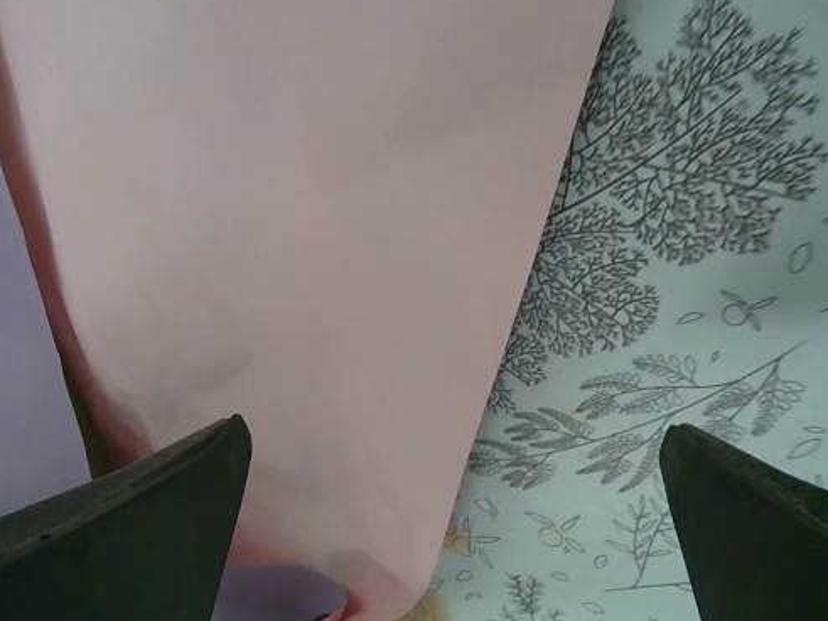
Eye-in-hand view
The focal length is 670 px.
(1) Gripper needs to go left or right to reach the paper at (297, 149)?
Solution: Left
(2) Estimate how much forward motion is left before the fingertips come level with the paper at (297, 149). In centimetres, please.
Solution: 10.0 centimetres
